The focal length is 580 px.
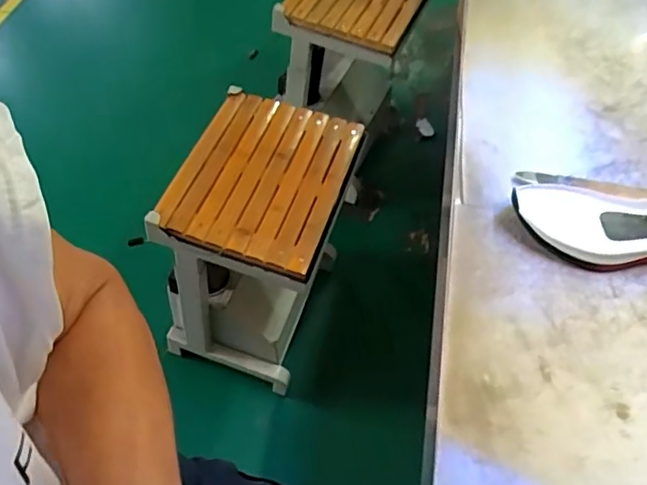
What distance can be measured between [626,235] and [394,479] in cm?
75.7

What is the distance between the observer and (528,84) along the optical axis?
0.832 metres

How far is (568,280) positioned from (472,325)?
12.2 centimetres

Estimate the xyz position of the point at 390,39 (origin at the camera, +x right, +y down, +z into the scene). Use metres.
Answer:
(0.137, -0.431, 1.250)

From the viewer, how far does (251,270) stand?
37.33 inches

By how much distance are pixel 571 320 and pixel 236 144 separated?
66.3 cm

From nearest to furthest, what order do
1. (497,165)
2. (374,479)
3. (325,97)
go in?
(497,165) < (374,479) < (325,97)

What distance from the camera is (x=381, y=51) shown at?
1286 millimetres

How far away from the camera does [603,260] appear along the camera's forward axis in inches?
25.13

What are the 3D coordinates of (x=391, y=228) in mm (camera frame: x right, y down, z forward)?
(180, -39, 1638)

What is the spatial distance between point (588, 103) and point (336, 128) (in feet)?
1.476

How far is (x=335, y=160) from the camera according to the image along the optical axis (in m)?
1.064

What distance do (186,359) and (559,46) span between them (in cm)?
93.5

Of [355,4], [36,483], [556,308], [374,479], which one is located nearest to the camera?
[36,483]

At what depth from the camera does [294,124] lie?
1.107 m

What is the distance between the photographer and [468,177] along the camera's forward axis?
0.714 meters

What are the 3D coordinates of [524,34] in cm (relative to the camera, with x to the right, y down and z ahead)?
(29.5, -31.1, 90.5)

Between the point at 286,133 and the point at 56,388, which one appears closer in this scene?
the point at 56,388

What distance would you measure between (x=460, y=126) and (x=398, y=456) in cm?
73.7

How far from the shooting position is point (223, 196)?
3.299 ft

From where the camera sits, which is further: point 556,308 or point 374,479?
point 374,479

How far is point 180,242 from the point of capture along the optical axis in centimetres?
94.2

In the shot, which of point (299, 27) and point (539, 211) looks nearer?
point (539, 211)
